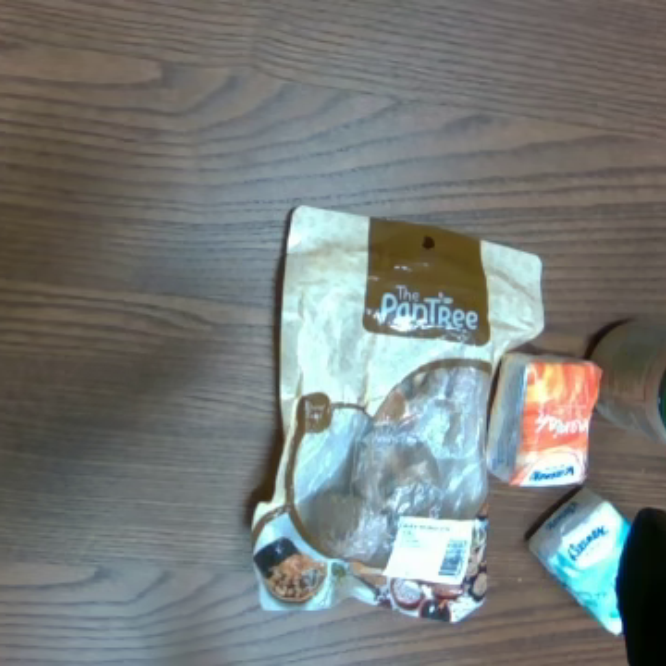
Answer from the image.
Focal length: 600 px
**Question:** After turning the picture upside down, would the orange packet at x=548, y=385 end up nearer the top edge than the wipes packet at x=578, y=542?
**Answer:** No

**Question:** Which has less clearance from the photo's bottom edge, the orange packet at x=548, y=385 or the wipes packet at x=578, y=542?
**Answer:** The wipes packet

